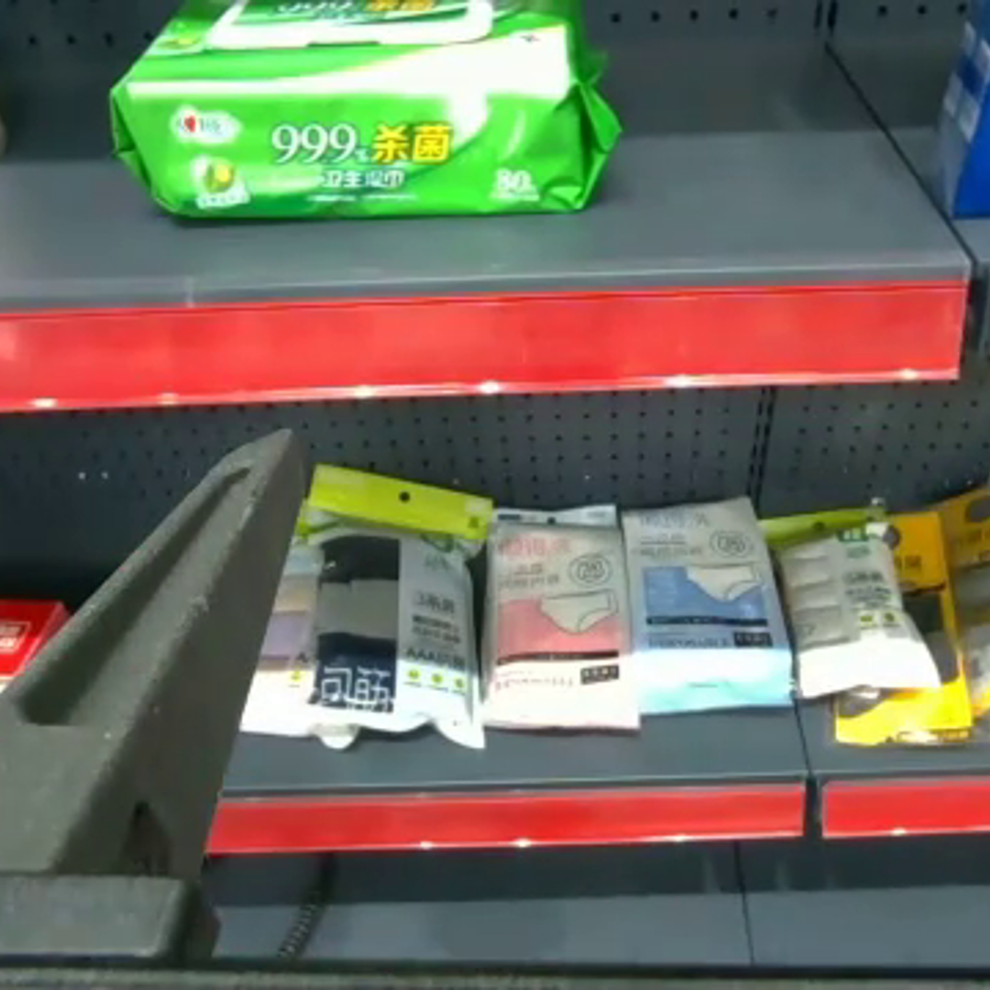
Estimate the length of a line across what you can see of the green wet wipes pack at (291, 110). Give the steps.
Real size ≈ 20.4 cm
Edges: (111, 110), (614, 110)
Size in pixels = 614 - 111 = 503 px
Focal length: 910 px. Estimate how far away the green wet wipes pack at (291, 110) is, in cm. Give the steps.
Depth = focal length · real size / size in pixels = 910 · 20.4 / 503 = 36.9 cm
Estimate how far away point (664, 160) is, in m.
0.442
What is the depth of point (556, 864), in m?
1.008
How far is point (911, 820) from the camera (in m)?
0.675
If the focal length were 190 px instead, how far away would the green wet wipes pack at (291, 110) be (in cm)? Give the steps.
Depth = focal length · real size / size in pixels = 190 · 20.4 / 503 = 7.7 cm
